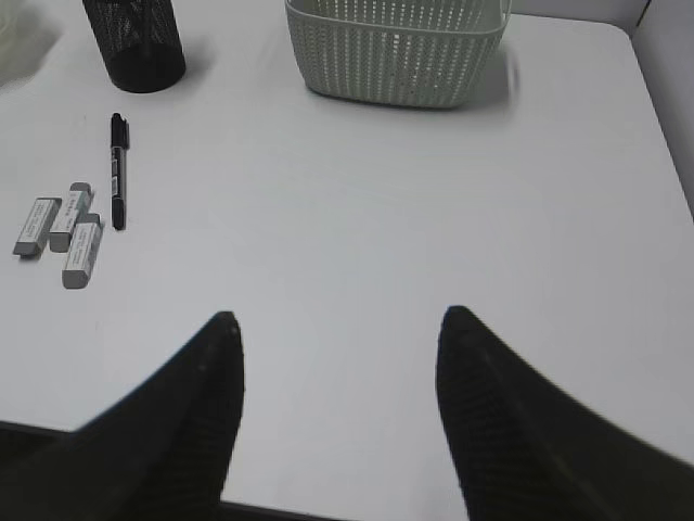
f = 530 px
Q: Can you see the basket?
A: Yep.
